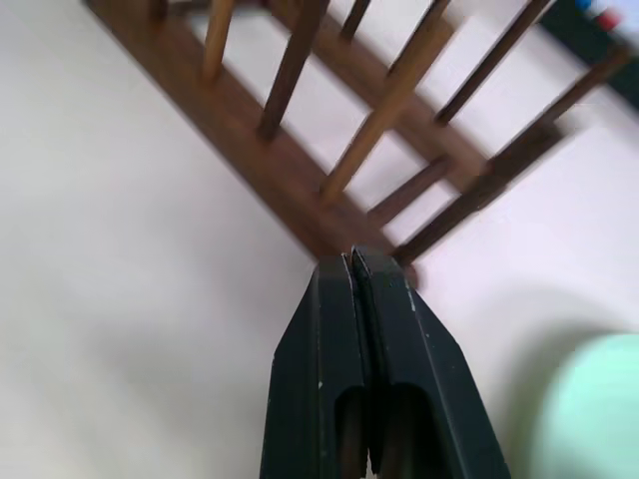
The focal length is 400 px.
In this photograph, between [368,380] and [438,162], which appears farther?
[438,162]

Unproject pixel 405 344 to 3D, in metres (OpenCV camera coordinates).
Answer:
(0.015, 0.017, 0.063)

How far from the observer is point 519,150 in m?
0.10

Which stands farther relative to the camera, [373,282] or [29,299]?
[29,299]

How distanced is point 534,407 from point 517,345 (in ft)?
0.09

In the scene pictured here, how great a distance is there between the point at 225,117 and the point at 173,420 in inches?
4.55

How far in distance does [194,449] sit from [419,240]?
0.322ft

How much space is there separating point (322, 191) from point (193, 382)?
0.275 feet

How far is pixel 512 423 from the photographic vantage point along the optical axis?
6.15 inches

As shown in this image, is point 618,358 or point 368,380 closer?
point 368,380

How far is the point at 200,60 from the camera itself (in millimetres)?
176

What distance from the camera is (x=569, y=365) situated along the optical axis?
164 mm

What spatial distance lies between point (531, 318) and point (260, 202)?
0.471 feet

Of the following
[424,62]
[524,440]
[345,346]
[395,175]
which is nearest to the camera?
[345,346]

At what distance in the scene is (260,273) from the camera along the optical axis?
0.513 feet

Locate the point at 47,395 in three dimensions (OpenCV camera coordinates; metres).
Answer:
(-0.076, 0.045, 0.111)

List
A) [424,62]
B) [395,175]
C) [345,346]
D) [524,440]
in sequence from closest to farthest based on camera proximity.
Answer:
[345,346], [424,62], [524,440], [395,175]

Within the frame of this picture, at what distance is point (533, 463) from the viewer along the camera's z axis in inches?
5.55

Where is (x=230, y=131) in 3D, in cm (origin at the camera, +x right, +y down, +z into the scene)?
(-3.5, -4.5, 16.2)

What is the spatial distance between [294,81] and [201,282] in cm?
8.0

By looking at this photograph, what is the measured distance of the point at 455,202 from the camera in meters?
0.12

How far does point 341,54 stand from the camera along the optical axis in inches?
9.16

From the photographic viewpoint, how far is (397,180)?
21.3cm
